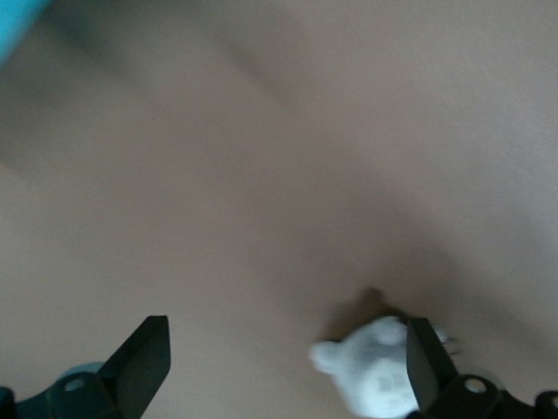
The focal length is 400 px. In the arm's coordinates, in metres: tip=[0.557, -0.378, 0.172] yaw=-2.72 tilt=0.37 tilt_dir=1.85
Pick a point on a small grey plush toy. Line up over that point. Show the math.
Small grey plush toy: at (366, 366)
Spot straight below the gripper: (311, 168)
Gap right in the picture ≈ 0.047 m
Gap up in the picture ≈ -0.164 m
Picture right, in the arm's axes = (cos(yaw), sin(yaw)) = (cos(-2.72), sin(-2.72)) = (-0.912, -0.409)
Picture up, in the arm's axes = (-sin(yaw), cos(yaw)) = (0.409, -0.912)
Move = gap right · picture right + gap up · picture up = 0.047 · (-0.912, -0.409) + (-0.164) · (0.409, -0.912) = (-0.110, 0.130) m
Target = tip + move = (0.557, -0.378) + (-0.110, 0.130) = (0.447, -0.248) m
Length of the move = √((-0.110)² + 0.130²) = 0.170 m
Lined up to begin with (within 0.02 m)? 0.170 ≥ 0.02, so no
